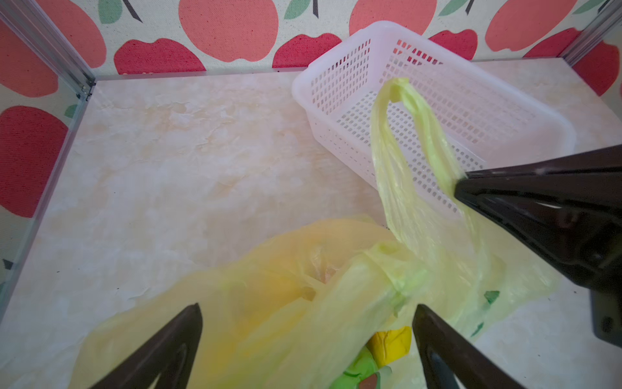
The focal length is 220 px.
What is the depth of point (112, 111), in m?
0.41
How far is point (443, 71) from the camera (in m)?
0.38
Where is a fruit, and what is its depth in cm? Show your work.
Position in the image: (232, 29)
Endpoints: (184, 31), (277, 31)
Apparent span = 277 − 184 = 93 px
Real span ≈ 18.5 cm
Depth = focal length × real span ÷ apparent span = 220 × 18.5 ÷ 93 = 43.8 cm
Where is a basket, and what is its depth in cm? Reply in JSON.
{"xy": [502, 128], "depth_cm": 36.0}
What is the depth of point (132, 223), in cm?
32.5
